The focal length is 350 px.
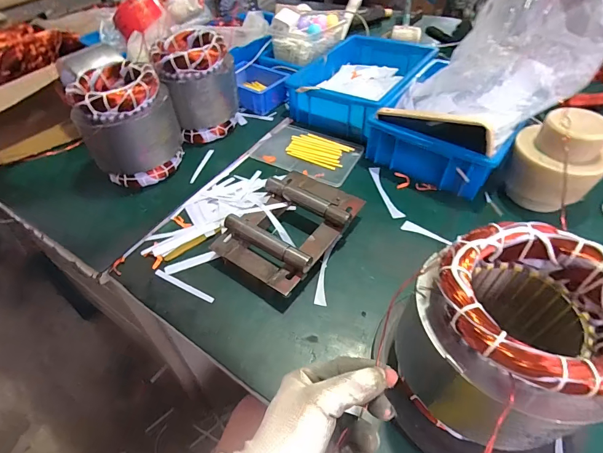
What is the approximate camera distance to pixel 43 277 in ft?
4.227

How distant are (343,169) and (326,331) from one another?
0.301m

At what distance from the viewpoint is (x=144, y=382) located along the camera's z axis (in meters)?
1.105

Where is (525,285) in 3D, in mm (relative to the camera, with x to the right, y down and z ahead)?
(195, 52, 333)

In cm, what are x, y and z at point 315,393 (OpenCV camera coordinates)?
(0.9, 12.1, 25.9)

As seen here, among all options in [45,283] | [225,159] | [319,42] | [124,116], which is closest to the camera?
[124,116]

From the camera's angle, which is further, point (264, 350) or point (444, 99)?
point (444, 99)

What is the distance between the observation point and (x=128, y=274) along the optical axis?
19.07 inches

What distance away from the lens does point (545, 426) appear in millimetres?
264

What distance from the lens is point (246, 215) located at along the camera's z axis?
0.516 m

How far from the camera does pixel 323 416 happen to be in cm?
24.9

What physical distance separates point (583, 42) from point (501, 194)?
0.226 meters

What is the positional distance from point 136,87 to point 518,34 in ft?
1.864

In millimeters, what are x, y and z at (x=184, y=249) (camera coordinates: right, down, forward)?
(-175, 34, 506)

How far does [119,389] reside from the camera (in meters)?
1.085

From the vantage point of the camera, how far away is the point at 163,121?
1.828 feet

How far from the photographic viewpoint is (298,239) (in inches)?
19.95

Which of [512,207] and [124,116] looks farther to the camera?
[512,207]

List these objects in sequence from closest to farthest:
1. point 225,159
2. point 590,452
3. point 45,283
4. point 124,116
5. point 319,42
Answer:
point 590,452 < point 124,116 < point 225,159 < point 319,42 < point 45,283

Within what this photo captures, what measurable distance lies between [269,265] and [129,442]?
0.959 metres

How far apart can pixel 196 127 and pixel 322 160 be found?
0.816 feet

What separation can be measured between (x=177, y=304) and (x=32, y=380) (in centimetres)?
116.8

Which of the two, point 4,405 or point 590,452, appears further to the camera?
point 4,405
